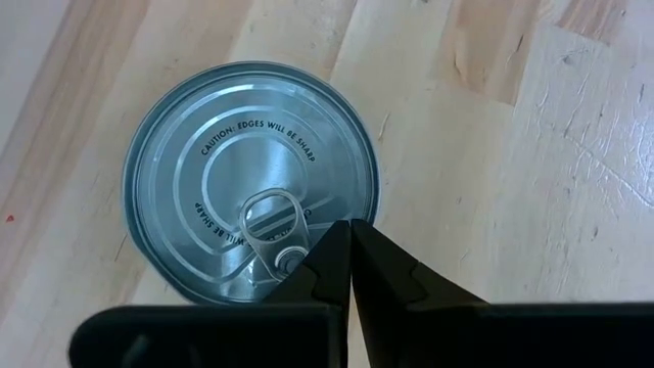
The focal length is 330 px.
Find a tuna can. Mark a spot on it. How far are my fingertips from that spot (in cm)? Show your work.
Where the fingertips would meet: pixel (357, 237), depth ≈ 10.9 cm
Tuna can: pixel (250, 159), depth ≈ 13.2 cm
Ahead = object depth - fingertip depth = 13.2 - 10.9 = 2.3 cm
Right of the fingertips ≈ -4.0 cm
Down from the fingertips ≈ -2.7 cm
Total distance = sqrt(ahead^2 + right^2 + down^2) = sqrt(2.3^2 + (-4.0)^2 + (-2.7)^2) = 5.3 cm
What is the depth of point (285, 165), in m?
0.133
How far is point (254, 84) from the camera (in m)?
0.133
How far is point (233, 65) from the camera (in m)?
0.133
